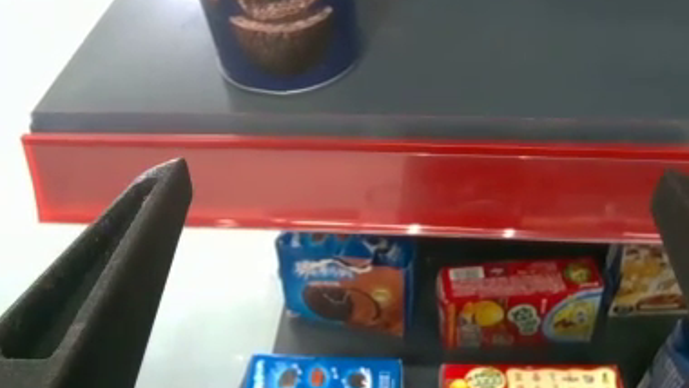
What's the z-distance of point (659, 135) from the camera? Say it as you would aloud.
twenty-two centimetres
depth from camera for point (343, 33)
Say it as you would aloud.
twenty-five centimetres
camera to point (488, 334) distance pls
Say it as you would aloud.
fifty-seven centimetres
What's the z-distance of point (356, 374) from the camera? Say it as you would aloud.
forty-nine centimetres
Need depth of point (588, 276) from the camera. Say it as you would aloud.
fifty-three centimetres
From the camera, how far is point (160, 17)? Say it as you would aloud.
thirty-one centimetres
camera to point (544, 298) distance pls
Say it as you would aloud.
fifty-three centimetres
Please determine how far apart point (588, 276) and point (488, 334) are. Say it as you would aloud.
eleven centimetres
